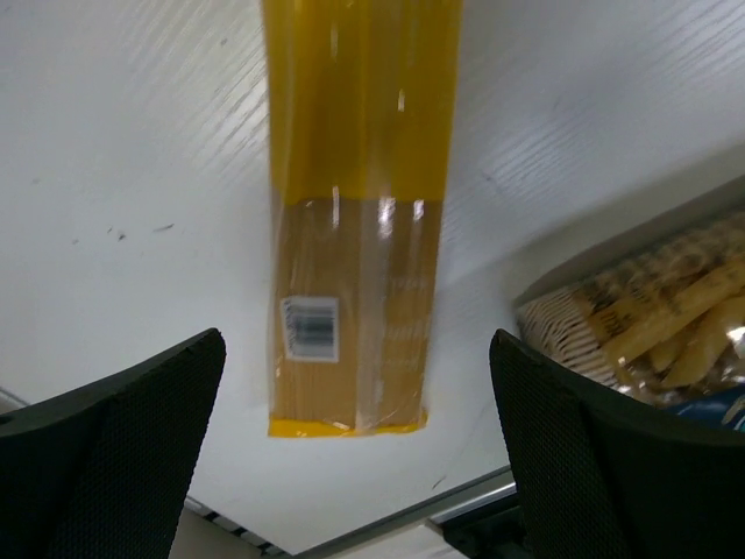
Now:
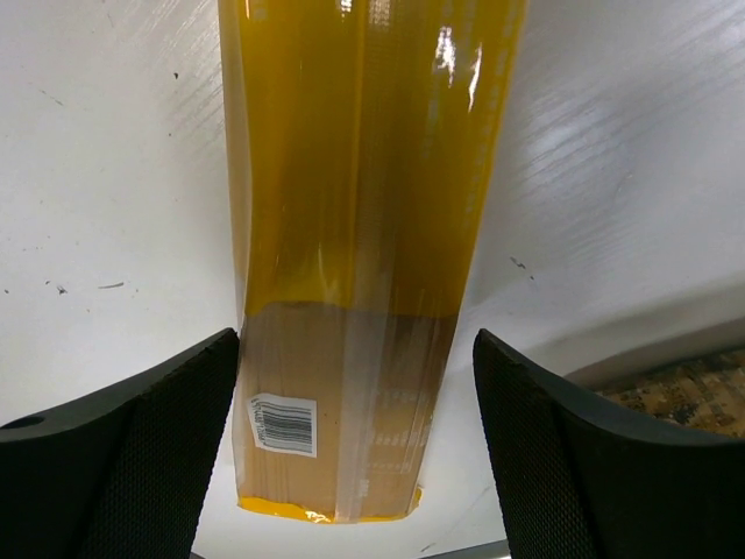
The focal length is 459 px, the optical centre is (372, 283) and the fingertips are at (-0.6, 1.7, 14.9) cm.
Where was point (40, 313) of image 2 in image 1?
[101, 260]
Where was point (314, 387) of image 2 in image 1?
[336, 282]
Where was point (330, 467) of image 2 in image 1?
[350, 372]
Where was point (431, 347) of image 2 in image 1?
[424, 231]
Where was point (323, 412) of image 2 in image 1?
[343, 309]
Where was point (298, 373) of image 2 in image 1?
[324, 266]
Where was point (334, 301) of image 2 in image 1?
[349, 195]
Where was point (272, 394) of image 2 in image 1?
[301, 295]
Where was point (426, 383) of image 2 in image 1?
[424, 270]
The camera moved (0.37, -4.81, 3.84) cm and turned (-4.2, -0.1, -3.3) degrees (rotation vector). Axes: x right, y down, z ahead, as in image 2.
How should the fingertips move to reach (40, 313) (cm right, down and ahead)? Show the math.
In image 1: (101, 260)
Lens distortion: small
Without the rotation = (101, 260) rotated by (4.2, 0.1, 3.3) degrees = (103, 210)
Shift in y = 210 - 313 = -103 px
Pixels from centre = 210 - 283 = -73 px
Depth = (focal length * move down - pixels from centre * move ahead) / shift = (459 * (-4.81) - (-73) * 3.84) / (-103) = (-2207.79 - (-280.32)) / (-103) = -1927.47 / (-103) = 18.7 cm
Right of the camera ~ -13.7 cm
Down from the camera ~ 1.2 cm
Offset = (right, down, depth) - fingertips = (-13.7, 1.2, 18.7) - (-0.6, 1.7, 14.9) = (-13.1, -0.5, 3.8) cm
Between the fingers? no
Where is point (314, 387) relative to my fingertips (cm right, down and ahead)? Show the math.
In image 1: (336, 282)
Lens distortion: small
Without the rotation = (336, 282) rotated by (4.2, 0.1, 3.3) degrees = (338, 246)
Shift in y = 246 - 387 = -141 px
Pixels from centre = 246 - 283 = -37 px
Depth = (focal length * move down - pixels from centre * move ahead) / shift = (459 * (-4.81) - (-37) * 3.84) / (-141) = (-2207.79 - (-142.08)) / (-141) = -2065.71 / (-141) = 14.7 cm
Right of the camera = (x - centre x) * depth / focal length = (314 - 372) * 14.7 / 459 = -1.9 cm
Down from the camera = (y - centre y) * depth / focal length = (387 - 283) * 14.7 / 459 = 3.3 cm
Offset = (right, down, depth) - fingertips = (-1.9, 3.3, 14.7) - (-0.6, 1.7, 14.9) = (-1.3, 1.6, -0.2) cm
Between the fingers? yes
